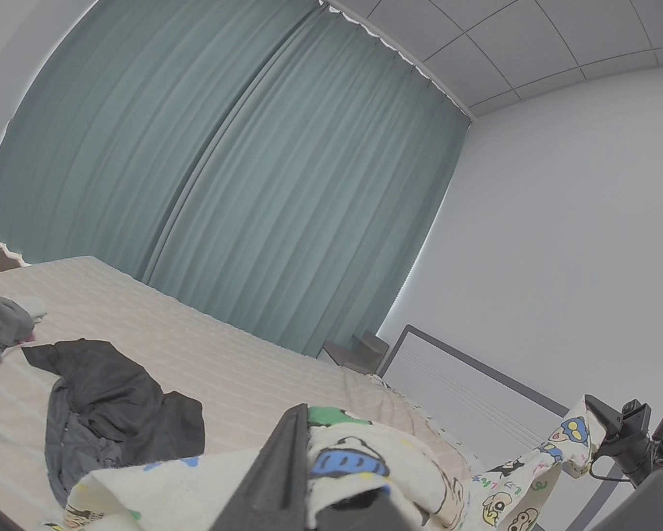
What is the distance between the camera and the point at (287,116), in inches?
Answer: 61.8 in.
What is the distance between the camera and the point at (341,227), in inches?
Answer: 70.9 in.
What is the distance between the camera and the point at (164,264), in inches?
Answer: 55.3 in.
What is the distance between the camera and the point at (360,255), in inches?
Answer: 74.2 in.
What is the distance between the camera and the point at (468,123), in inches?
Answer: 84.5 in.
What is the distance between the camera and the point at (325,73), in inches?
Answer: 63.9 in.
